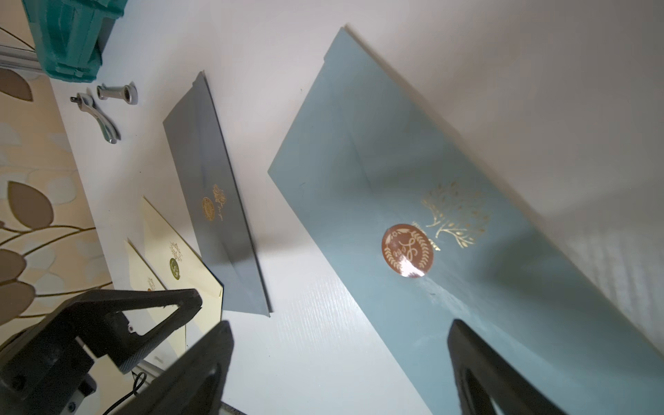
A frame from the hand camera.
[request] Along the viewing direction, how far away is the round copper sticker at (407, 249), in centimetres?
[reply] 13.6cm.
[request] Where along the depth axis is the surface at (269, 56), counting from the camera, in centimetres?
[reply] 16.5cm.
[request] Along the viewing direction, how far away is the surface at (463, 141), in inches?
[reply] 4.4in.
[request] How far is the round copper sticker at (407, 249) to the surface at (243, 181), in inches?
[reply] 5.8in.
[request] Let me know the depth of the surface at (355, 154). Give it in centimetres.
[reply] 14.3cm.
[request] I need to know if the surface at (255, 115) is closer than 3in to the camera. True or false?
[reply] False.
